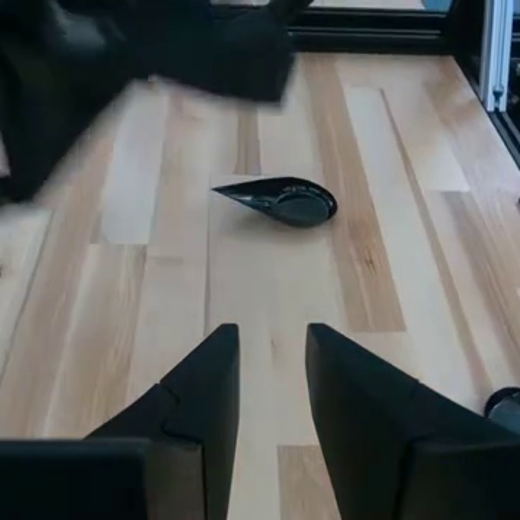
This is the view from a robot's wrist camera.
pointing line of jaws within 0.7 in of the glossy black teardrop-shaped mini plate near column 289, row 198
(A) No
(B) Yes
Answer: A
how far do I still have to push forward to be even with the glossy black teardrop-shaped mini plate near column 289, row 198
(A) 10.4 in
(B) 5.5 in
Answer: A
